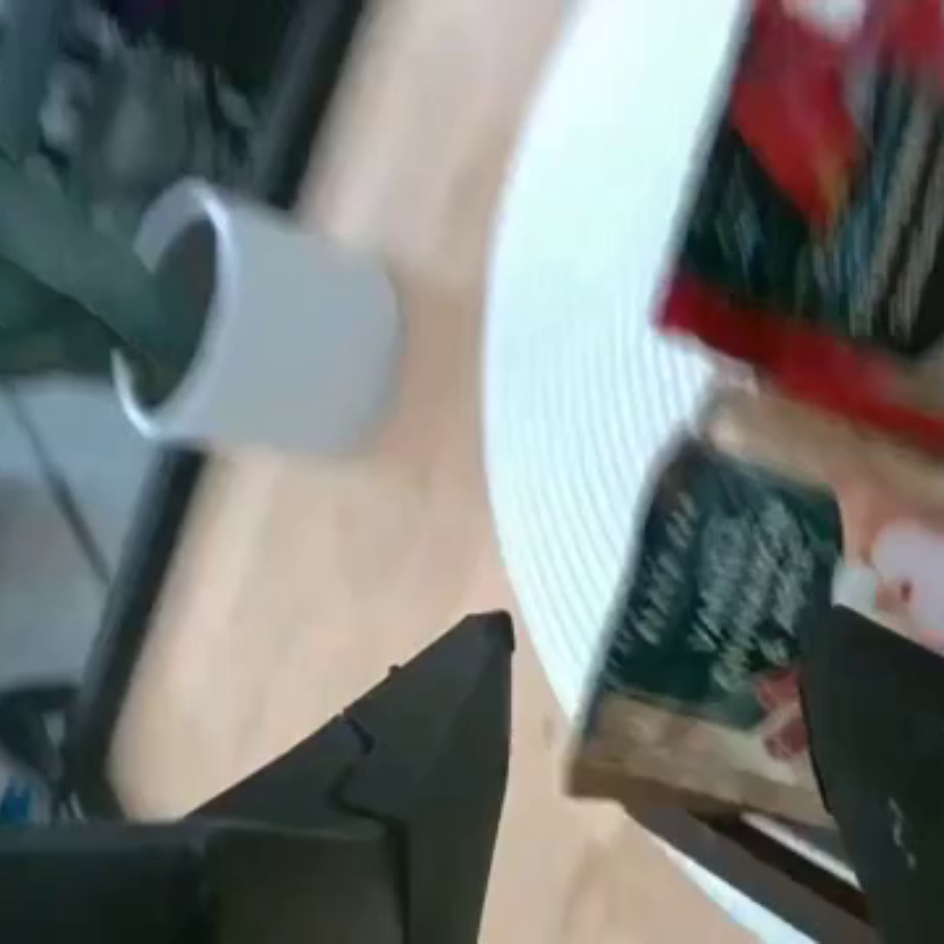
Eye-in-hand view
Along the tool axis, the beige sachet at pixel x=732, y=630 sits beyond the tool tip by 3 cm.
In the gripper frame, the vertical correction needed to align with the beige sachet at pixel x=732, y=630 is 2 cm down.
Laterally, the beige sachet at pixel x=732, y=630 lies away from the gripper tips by 2 cm right.
